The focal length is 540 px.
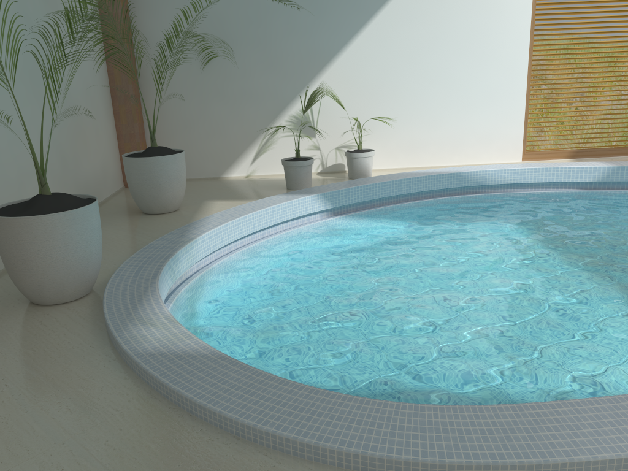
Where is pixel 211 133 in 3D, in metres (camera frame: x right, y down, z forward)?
(-1.44, -1.44, 7.67)

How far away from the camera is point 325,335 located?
3.59 m

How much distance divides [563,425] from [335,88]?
6.19 metres

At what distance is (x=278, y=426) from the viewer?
2.14m

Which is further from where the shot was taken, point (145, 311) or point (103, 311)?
point (103, 311)

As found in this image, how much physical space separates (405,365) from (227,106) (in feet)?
17.6

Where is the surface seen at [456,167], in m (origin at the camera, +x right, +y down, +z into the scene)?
(1.96, -0.94, 7.49)

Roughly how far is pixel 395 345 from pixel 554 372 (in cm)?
92

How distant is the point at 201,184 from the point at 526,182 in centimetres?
439

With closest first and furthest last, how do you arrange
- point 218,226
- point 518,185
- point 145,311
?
point 145,311, point 218,226, point 518,185

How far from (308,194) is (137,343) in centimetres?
362

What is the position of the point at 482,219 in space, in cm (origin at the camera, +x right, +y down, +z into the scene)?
(190, -18, 614)

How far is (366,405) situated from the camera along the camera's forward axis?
2.26 meters

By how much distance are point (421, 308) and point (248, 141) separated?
14.9 feet

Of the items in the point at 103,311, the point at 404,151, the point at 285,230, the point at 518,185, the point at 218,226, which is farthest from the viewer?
the point at 404,151

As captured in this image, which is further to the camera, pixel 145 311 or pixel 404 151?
pixel 404 151

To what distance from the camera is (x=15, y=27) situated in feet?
15.5

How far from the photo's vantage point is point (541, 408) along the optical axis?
218 cm

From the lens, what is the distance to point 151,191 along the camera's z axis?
226 inches

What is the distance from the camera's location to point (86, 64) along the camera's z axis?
6.34 metres

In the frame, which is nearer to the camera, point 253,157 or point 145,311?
point 145,311

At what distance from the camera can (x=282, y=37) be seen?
289 inches

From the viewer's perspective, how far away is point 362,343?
3.47 meters
